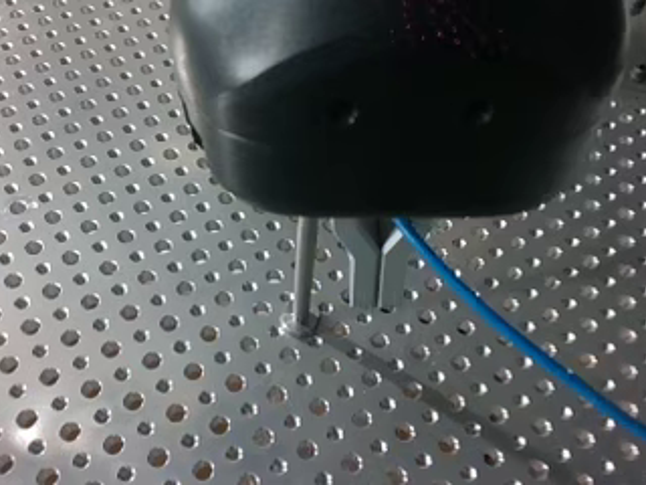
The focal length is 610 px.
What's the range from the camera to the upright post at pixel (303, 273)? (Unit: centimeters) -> 25.8 cm or so.
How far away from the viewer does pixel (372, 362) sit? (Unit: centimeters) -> Depth: 29.1 cm.
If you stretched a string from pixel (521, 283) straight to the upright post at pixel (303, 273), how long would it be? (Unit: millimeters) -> It comes to 129 mm.
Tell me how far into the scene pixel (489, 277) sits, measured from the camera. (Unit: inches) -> 12.7 in or so.
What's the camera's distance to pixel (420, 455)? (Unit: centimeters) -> Pixel (420, 455) sits about 27.0 cm away.
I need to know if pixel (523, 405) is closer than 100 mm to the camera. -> nope
